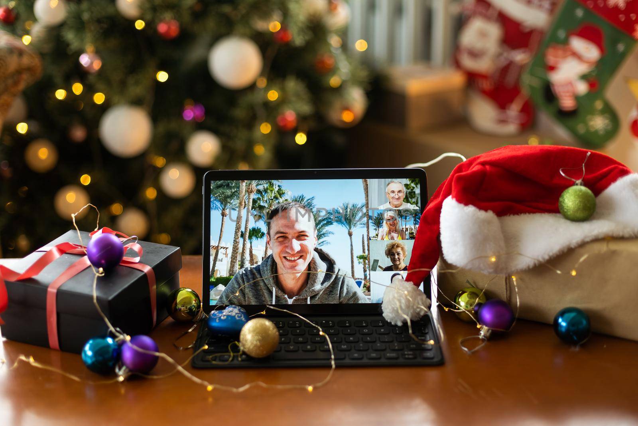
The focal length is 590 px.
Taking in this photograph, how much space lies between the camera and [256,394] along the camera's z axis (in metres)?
0.67

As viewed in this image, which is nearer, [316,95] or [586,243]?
[586,243]

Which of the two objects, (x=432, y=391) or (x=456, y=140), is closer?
(x=432, y=391)

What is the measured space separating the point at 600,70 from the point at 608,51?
0.06 meters

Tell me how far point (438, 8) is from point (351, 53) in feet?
1.29

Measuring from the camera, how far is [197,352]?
2.45ft

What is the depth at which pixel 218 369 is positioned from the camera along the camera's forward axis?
0.72 meters

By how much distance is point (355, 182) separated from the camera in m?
0.86

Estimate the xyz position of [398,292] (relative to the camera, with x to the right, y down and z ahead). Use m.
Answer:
(0.11, 0.11, 0.80)

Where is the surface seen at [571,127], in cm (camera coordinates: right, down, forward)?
(85, -29, 200)

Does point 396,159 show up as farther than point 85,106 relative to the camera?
Yes

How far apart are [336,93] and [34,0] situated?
94 centimetres

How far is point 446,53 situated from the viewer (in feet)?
7.80

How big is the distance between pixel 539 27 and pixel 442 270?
1473 mm

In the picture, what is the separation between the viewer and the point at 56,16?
5.12 feet

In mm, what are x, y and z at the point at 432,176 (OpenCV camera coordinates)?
(392, -126, 2062)

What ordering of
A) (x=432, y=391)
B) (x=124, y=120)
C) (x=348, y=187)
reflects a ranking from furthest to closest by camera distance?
(x=124, y=120), (x=348, y=187), (x=432, y=391)

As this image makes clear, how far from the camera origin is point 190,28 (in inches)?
66.0

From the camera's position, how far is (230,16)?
5.45ft

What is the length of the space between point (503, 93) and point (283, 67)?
0.82 meters

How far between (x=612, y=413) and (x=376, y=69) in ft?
5.97

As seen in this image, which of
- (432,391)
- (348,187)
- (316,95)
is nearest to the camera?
(432,391)

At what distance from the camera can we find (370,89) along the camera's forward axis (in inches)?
89.1
